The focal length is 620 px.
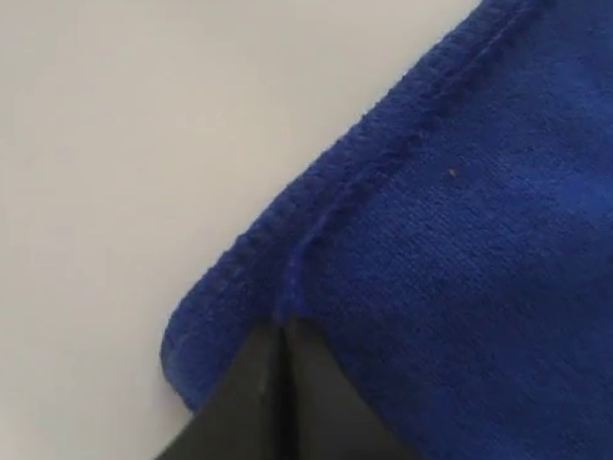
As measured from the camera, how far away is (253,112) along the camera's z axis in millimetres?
153

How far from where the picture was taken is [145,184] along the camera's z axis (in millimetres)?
149

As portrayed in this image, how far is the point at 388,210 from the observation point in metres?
0.144

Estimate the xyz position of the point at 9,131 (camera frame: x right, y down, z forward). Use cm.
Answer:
(-7.5, -2.5, 15.1)

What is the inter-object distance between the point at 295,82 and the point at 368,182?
0.033 metres

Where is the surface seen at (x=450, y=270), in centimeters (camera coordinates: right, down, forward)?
(3.2, 0.9, 14.1)

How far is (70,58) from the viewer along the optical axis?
15.6 cm

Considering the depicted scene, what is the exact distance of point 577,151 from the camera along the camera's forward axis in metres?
0.152

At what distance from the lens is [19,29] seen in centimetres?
15.7

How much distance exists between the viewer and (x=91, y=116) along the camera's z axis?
0.153 meters

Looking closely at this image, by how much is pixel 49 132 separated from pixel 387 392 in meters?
0.102

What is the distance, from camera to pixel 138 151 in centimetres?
15.1

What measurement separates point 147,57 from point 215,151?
0.032 metres

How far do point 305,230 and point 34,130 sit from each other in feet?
0.241

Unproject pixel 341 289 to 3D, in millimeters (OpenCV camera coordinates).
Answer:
(8, 13, 139)

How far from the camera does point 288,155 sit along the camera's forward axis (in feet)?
0.496

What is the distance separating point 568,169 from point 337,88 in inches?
2.29

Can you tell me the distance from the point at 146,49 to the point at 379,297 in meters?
0.086
